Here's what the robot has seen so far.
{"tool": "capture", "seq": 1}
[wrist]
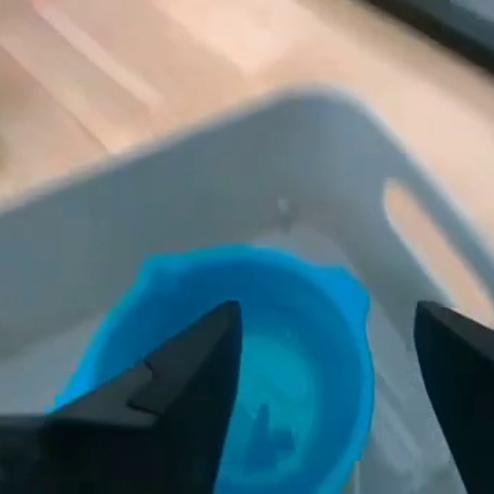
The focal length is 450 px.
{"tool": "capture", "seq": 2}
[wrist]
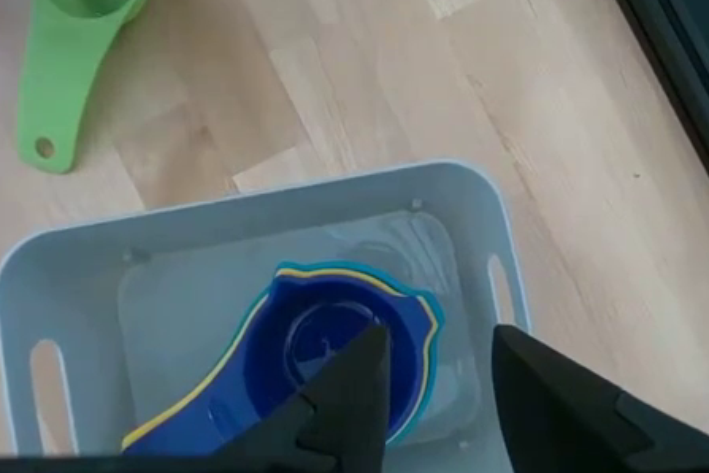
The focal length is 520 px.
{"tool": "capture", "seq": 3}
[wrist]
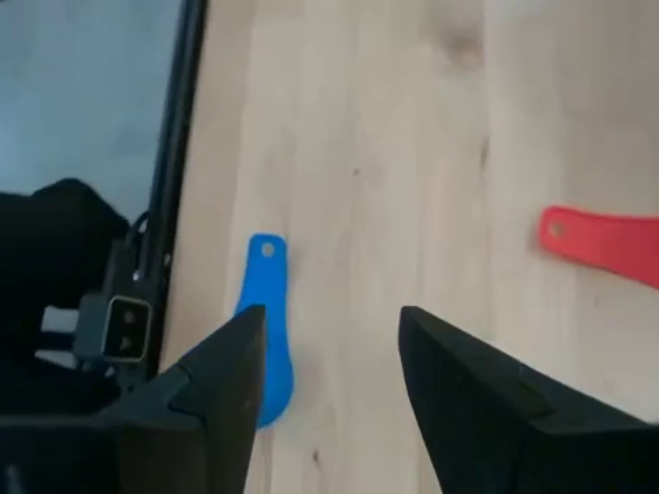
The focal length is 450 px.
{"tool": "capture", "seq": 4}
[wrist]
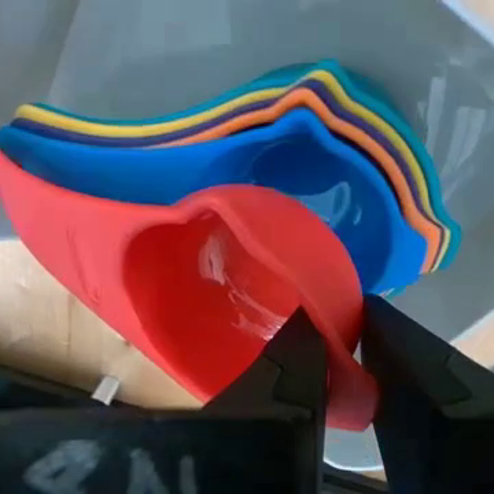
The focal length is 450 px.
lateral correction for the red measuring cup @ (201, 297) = Left.
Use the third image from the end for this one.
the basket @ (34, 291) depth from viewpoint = 200 mm.
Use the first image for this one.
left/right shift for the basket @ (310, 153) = 6 mm left.
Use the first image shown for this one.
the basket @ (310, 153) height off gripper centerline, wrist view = 29 mm up.
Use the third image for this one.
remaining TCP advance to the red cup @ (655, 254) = 146 mm.
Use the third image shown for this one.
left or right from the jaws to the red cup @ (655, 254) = Right.
